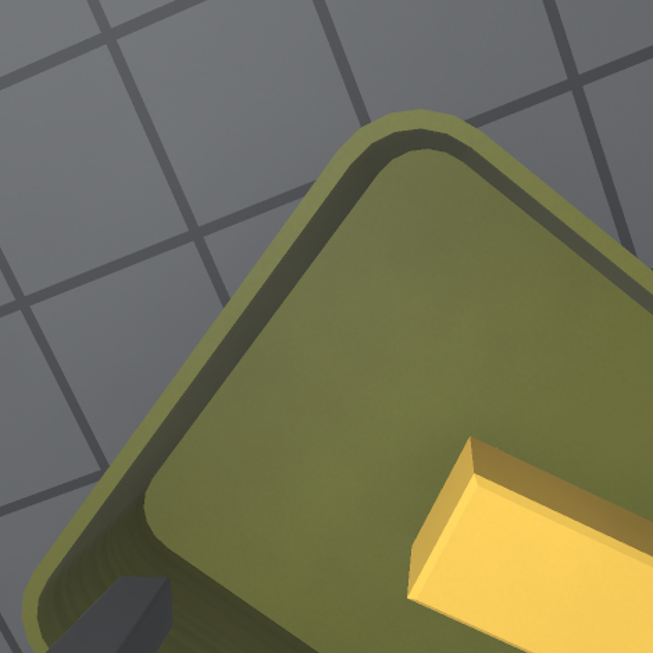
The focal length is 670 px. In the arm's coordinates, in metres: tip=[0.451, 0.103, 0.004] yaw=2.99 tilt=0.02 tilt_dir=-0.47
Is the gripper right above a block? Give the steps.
Block: pixel (555, 567)
Going straight down, the gripper lands at: (435, 496)
Gap right in the picture ≈ 0.024 m
Gap up in the picture ≈ -0.003 m
Picture right, in the arm's axes = (cos(yaw), sin(yaw)) = (cos(2.99), sin(2.99)) = (-0.989, 0.151)
Picture up, in the arm's axes = (-sin(yaw), cos(yaw)) = (-0.151, -0.989)
Move = gap right * picture right + gap up * picture up = 0.024 * (-0.989, 0.151) + (-0.003) * (-0.151, -0.989) = (-0.023, 0.007) m
Goal = tip + move = (0.451, 0.103) + (-0.023, 0.007) = (0.428, 0.110) m
Length of the move = sqrt((-0.023)^2 + 0.007^2) = 0.024 m
Lined up (within 0.02 m)? 0.024 >= 0.02, so no
